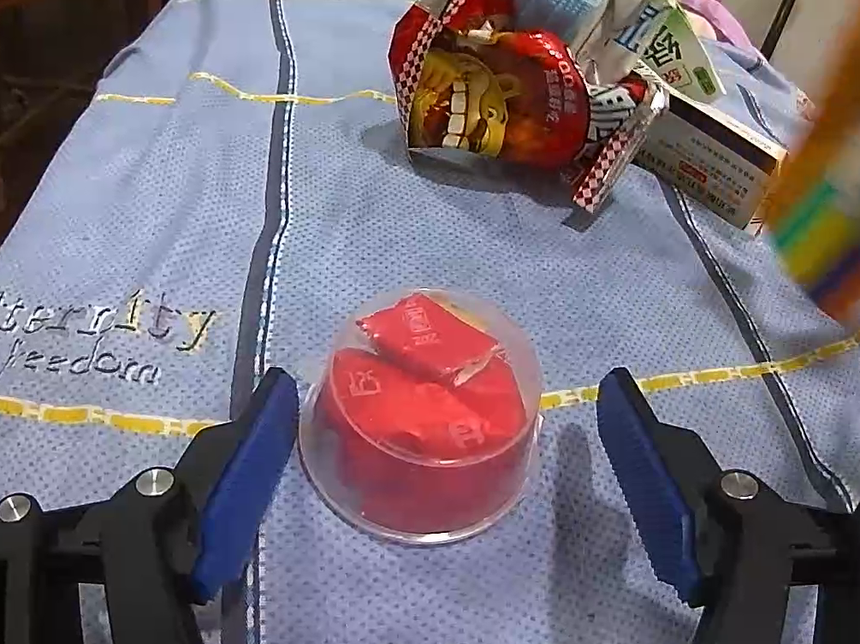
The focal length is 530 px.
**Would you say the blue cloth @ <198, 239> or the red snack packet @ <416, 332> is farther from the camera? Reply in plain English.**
I think the blue cloth.

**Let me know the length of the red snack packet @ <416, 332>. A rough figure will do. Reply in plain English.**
I make the red snack packet @ <416, 332> about 24 mm.

